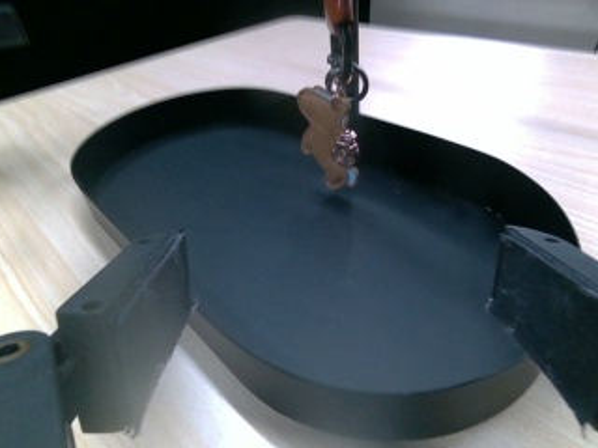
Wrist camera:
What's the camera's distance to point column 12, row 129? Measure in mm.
376 millimeters
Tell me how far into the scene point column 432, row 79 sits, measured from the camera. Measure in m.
0.390 meters
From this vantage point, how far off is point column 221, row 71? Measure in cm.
47.6 centimeters
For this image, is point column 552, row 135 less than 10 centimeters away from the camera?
no
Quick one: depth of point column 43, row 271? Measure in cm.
21.2 centimeters
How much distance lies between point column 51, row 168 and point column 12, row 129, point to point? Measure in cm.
11.5 centimeters
